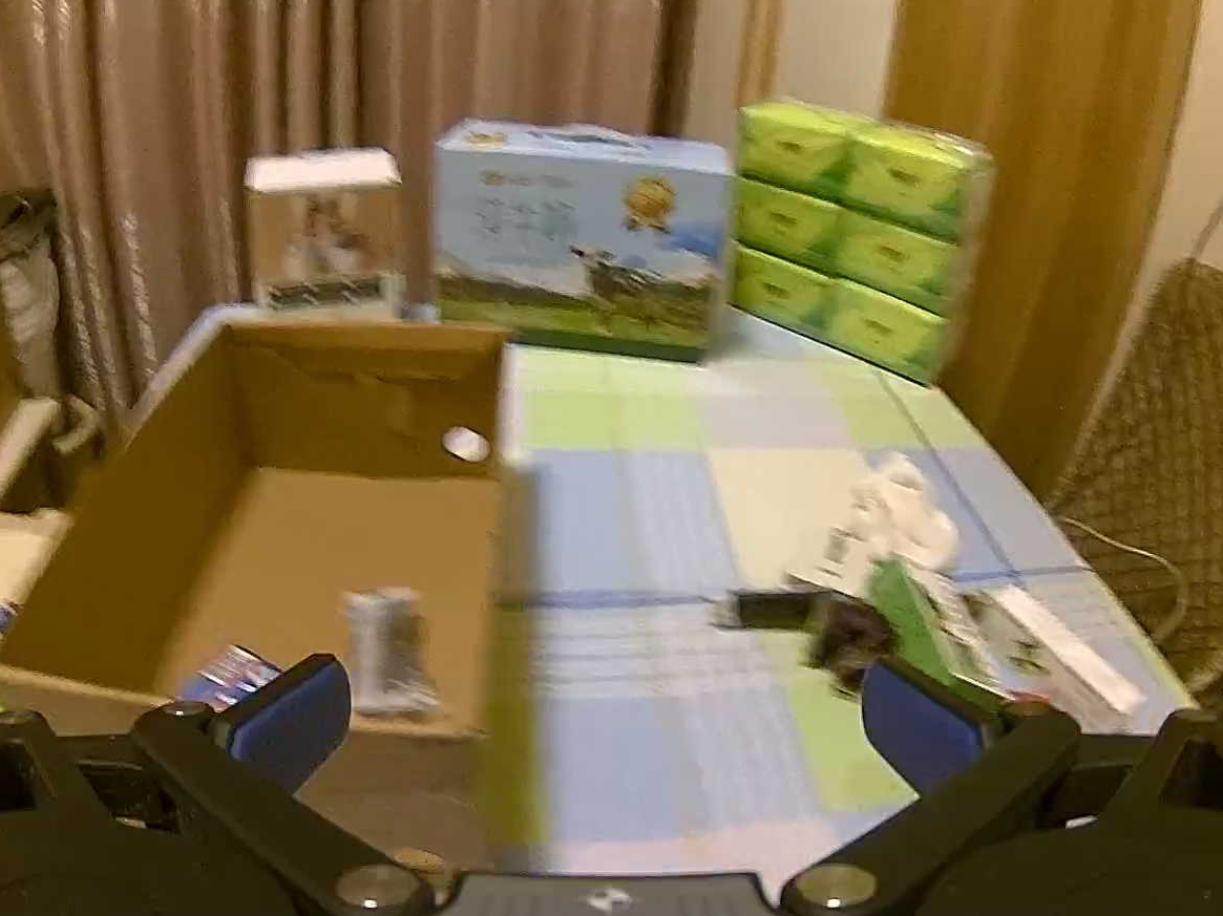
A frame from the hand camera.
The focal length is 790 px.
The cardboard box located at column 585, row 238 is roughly 278 millimeters across.
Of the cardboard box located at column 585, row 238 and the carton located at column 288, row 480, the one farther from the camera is the cardboard box.
